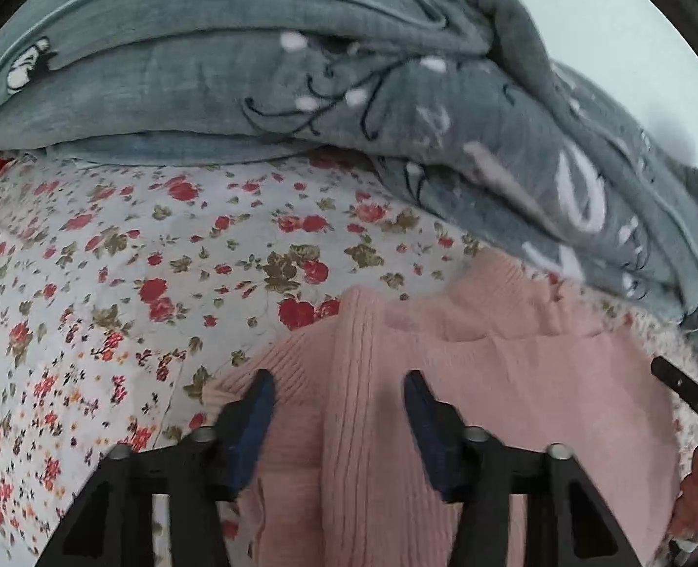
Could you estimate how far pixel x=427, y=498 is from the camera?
It's about 9.2 centimetres away.
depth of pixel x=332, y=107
Roughly 18.5 centimetres from the viewpoint.
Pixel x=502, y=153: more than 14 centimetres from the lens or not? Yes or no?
yes
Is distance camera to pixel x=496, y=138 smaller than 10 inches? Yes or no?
yes
